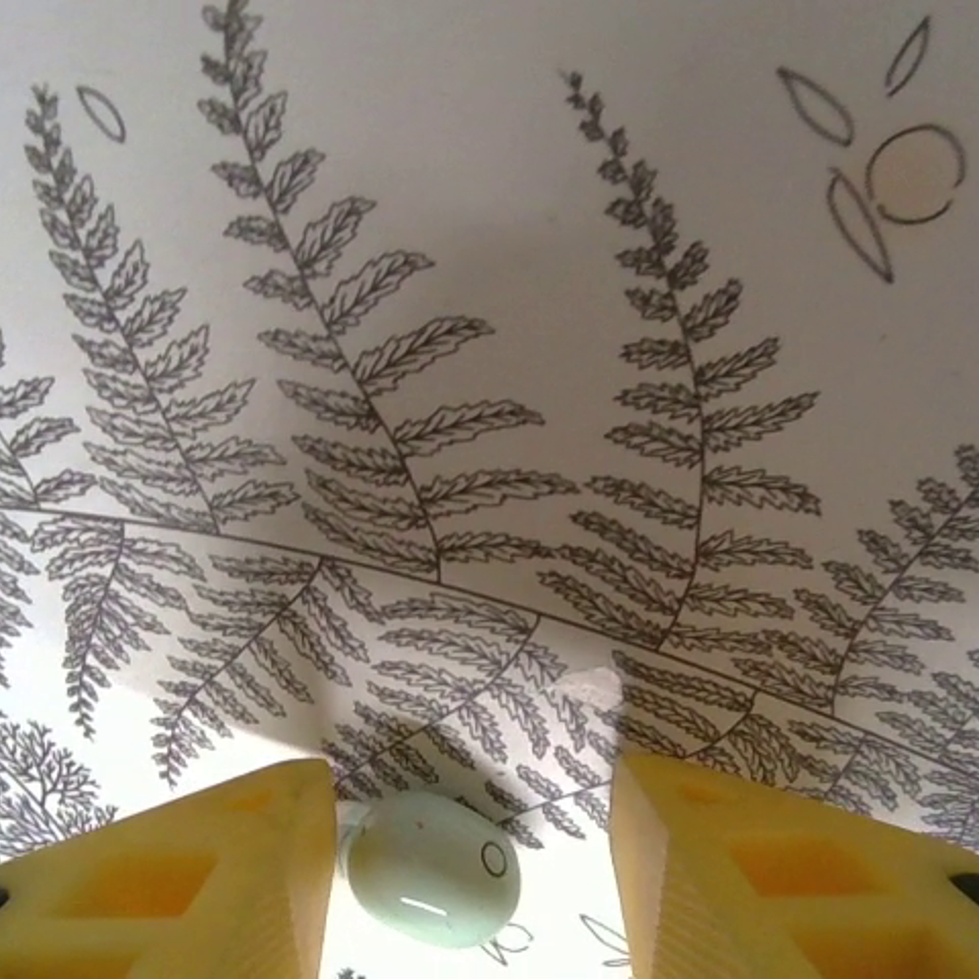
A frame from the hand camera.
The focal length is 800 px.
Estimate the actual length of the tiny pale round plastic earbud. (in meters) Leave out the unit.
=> 0.023
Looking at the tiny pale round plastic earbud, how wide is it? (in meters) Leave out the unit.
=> 0.016
